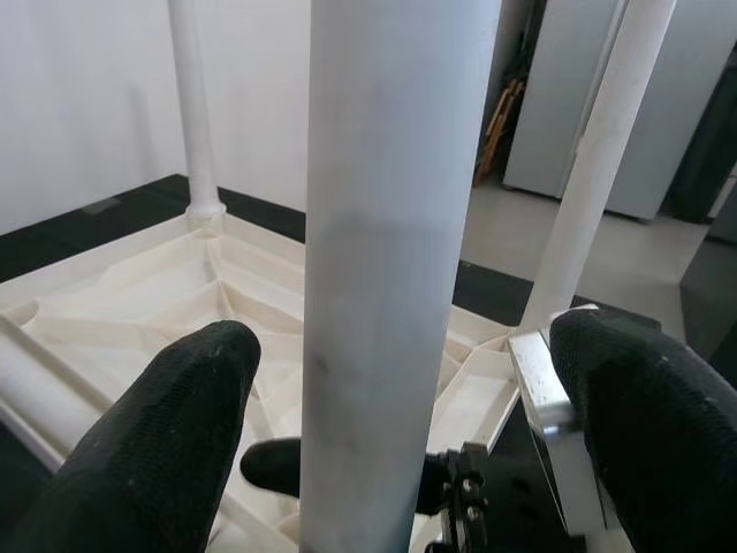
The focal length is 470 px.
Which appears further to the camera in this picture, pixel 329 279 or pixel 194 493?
pixel 329 279

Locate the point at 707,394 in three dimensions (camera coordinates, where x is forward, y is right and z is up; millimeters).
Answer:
(64, 46, -16)

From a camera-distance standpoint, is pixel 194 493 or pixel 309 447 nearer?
pixel 194 493

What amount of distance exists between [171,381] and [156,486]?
0.015m

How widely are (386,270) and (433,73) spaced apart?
0.117 feet

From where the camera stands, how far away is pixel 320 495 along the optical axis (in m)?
0.115

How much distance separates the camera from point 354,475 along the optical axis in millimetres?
109

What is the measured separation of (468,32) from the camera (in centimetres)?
8.0

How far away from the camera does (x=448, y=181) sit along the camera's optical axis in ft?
0.288

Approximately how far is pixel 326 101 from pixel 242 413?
0.059 meters

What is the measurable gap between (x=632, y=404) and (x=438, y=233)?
4.4 centimetres

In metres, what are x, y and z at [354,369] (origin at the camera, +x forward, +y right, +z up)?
(0.098, -0.004, -0.019)

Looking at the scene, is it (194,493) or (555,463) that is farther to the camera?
(555,463)

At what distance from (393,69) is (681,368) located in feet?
0.206

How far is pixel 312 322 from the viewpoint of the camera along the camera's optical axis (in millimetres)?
101

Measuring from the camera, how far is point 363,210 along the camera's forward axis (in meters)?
0.086

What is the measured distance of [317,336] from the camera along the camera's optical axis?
101 mm

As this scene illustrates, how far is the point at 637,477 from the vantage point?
0.231 feet

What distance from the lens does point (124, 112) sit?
0.682 meters

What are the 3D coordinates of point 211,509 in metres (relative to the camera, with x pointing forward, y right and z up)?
(0.069, -0.023, -0.034)
